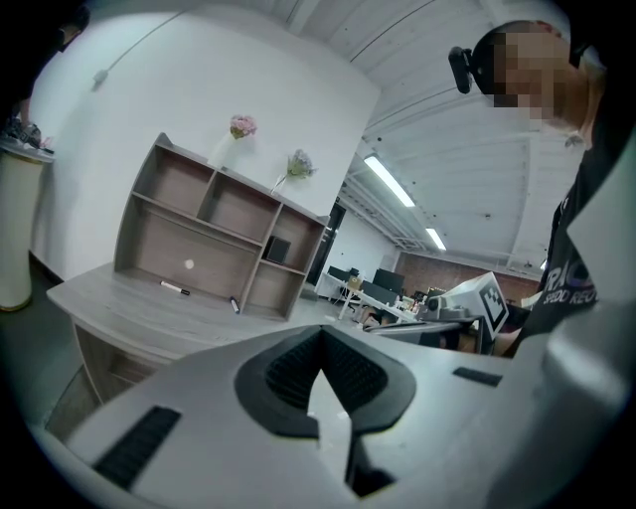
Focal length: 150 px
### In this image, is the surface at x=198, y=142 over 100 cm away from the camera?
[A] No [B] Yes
A

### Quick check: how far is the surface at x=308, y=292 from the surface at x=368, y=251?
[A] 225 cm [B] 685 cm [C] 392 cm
A

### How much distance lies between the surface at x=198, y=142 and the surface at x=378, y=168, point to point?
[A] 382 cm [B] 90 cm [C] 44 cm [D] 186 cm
D

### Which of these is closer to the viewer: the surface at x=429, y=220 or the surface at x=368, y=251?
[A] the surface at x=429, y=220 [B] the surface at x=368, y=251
A

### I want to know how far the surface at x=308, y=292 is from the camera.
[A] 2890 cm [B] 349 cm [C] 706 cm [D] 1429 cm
B

